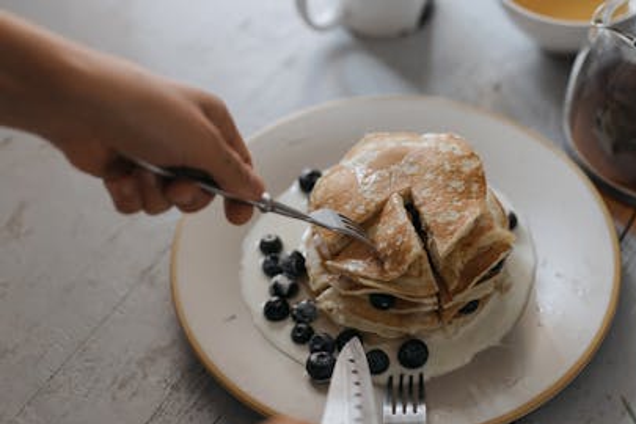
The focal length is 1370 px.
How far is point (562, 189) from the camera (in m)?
0.901
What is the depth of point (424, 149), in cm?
84.6
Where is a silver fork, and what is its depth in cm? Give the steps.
Location: (264, 203)
Endpoints: (135, 162), (368, 237)
Span in pixels = √((368 − 135)² + (237 − 162)²) = 245 px
Physical span ≈ 14.6 cm
Distance from the camera = focal length × physical span / span in pixels = 1370 × 14.6 / 245 = 81.6 cm
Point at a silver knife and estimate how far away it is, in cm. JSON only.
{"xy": [352, 404], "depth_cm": 69.8}
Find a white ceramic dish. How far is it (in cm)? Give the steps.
Location: (495, 371)
Endpoints: (171, 274), (617, 264)
Span in pixels = √((617 − 171)² + (274 − 264)²) = 446 px
Physical span ≈ 28.0 cm
Distance from the camera = focal length × physical span / span in pixels = 1370 × 28.0 / 446 = 86.0 cm
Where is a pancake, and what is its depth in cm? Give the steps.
Location: (407, 234)
Endpoints: (361, 328), (456, 135)
Span in pixels = √((456 − 361)² + (328 − 135)²) = 215 px
Physical span ≈ 13.0 cm
Distance from the camera = focal length × physical span / span in pixels = 1370 × 13.0 / 215 = 82.8 cm
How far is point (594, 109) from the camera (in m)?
0.922
